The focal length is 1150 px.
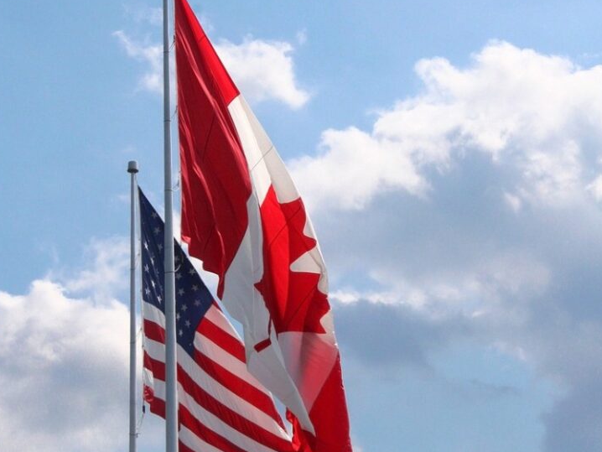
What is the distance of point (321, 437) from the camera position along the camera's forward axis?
59.8ft

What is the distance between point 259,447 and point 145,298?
14.3 feet

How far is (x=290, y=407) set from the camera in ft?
58.7

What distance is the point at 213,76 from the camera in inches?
748

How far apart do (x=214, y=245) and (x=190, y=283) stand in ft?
15.2

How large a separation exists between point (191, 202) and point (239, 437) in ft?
17.5

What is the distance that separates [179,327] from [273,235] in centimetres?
414

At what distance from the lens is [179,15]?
63.6ft

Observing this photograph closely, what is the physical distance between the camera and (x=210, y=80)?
19.0 m

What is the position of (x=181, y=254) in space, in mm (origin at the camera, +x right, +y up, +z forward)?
(-2407, -574, 23088)

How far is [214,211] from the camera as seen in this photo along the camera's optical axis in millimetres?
18312

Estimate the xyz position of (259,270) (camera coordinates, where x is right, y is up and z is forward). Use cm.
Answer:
(-64, -69, 1775)

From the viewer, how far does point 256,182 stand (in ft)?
61.7

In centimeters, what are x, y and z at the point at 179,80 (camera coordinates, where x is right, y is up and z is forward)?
(-202, 242, 1913)

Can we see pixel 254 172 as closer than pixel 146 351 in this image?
Yes

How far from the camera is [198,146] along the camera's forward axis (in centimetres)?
1871

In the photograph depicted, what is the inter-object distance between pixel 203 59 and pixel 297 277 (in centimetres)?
396

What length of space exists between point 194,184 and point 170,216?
0.67m

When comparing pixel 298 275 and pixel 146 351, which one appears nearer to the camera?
pixel 298 275

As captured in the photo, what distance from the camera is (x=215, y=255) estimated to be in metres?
18.1
